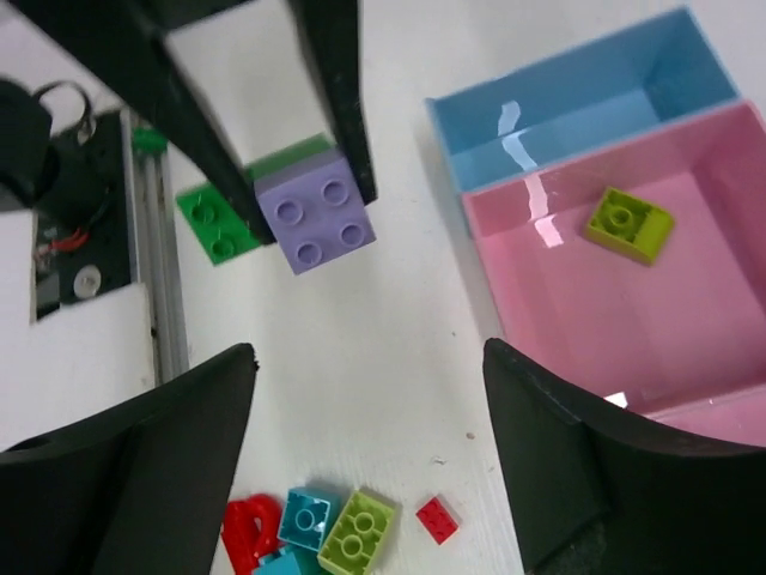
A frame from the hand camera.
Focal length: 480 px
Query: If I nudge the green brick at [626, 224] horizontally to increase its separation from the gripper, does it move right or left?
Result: Right.
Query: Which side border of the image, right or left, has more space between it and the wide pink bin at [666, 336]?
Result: Left.
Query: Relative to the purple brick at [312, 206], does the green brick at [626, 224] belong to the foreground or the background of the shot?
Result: The background.
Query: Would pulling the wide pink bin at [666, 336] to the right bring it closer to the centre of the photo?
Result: No.
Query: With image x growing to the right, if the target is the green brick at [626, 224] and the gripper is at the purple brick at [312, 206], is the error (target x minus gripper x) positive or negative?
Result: Positive.
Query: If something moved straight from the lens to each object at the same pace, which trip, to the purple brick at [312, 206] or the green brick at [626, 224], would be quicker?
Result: The purple brick.
